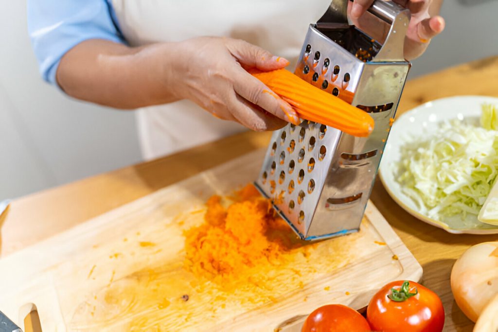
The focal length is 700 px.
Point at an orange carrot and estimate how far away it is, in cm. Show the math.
Position in the image: (317, 103)
Endpoints: (254, 71), (371, 131)
Apparent span = √((371 - 254)² + (131 - 71)²) = 131 px
True span ≈ 14.5 cm
Distance from the camera = focal length · true span / apparent span = 700 · 14.5 / 131 = 77.5 cm
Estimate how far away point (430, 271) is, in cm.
86.3
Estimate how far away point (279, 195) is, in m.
0.914
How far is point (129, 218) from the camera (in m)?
0.970
